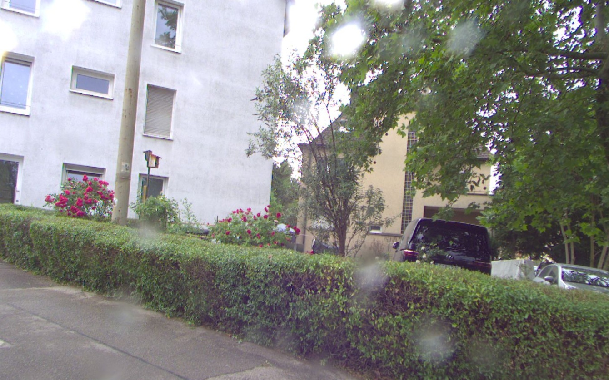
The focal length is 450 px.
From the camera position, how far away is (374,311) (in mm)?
4181

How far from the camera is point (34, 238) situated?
774cm

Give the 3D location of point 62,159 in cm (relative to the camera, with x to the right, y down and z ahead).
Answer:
(-701, -84, 1283)

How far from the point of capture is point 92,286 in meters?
6.99

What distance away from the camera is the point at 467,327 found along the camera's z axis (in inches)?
144

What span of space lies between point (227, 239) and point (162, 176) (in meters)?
7.40

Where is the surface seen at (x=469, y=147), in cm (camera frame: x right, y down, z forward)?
(279, -68, 786)

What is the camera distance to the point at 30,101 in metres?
12.8

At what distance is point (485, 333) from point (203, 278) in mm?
3231

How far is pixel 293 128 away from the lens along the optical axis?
6.67 m

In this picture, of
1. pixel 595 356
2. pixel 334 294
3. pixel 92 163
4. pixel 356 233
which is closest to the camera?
pixel 595 356

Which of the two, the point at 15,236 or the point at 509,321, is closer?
the point at 509,321

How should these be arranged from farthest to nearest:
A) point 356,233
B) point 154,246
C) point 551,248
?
point 551,248 > point 356,233 > point 154,246

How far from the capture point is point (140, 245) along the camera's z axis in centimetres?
619

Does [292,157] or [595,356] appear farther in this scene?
[292,157]

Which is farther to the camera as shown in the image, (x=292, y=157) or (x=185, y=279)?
(x=292, y=157)

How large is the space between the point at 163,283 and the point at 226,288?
49.5 inches

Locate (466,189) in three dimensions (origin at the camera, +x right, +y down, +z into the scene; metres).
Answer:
(2.63, 0.00, 7.47)

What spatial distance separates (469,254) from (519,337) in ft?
19.8

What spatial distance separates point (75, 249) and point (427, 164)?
23.8 ft

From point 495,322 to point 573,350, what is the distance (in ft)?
1.77

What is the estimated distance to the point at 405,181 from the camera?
26.8 m

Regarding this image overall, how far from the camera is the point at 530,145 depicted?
642 centimetres
